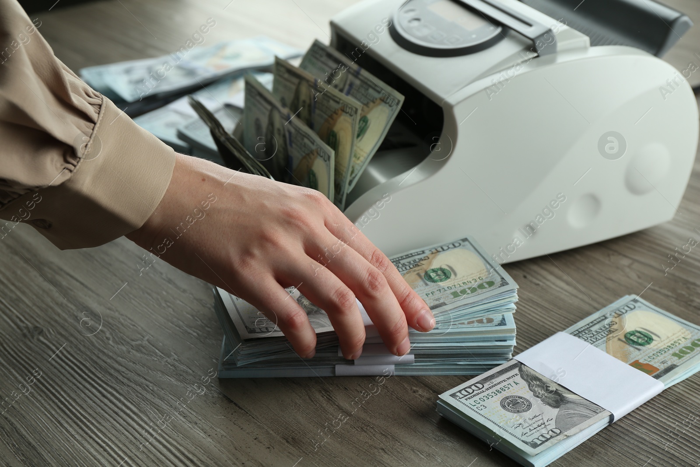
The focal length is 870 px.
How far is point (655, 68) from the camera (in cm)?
47.5
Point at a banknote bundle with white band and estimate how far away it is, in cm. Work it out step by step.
Location: (591, 374)
Opposite edges: (528, 349), (650, 398)
Apparent size = √((650 - 528)² + (398 - 349)²) = 131 px
Real size ≈ 6.2 cm
Distance from the camera = focal length · real size / apparent size = 870 · 6.2 / 131 = 41.2 cm
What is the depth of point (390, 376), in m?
0.419
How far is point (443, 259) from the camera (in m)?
0.460
